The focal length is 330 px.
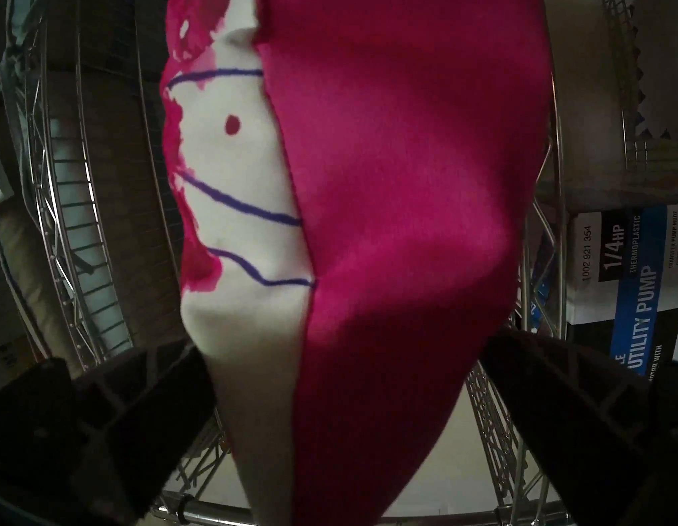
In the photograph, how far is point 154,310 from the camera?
1.191 ft

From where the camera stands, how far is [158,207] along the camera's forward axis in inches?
14.96

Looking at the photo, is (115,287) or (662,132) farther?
(662,132)

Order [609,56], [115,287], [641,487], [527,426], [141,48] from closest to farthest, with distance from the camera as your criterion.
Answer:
[641,487], [527,426], [115,287], [141,48], [609,56]

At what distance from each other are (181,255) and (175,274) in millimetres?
26

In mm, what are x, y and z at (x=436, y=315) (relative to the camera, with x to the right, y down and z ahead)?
(23, 13, 76)

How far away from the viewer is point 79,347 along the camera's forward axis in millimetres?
267

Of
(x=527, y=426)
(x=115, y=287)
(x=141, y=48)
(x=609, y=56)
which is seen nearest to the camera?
(x=527, y=426)

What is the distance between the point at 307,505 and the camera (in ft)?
0.264

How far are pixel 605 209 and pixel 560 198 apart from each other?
0.072 metres

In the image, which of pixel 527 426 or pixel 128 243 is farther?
pixel 128 243

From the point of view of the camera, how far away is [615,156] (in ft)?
1.721

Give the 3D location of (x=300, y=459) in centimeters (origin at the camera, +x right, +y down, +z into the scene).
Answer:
(-1.0, 5.1, 8.3)

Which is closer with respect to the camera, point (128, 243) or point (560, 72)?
point (128, 243)

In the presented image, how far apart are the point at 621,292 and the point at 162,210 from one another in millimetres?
466

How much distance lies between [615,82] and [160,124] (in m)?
0.785

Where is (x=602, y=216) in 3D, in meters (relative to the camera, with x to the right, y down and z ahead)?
(0.186, -0.031, 0.201)

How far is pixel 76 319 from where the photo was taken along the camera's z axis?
0.870ft

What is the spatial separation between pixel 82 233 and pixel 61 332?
0.493 feet

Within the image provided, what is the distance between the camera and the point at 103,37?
0.969 feet

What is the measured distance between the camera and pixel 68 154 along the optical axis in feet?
0.867

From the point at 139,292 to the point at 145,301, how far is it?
12 mm

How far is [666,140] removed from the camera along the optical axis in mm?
357
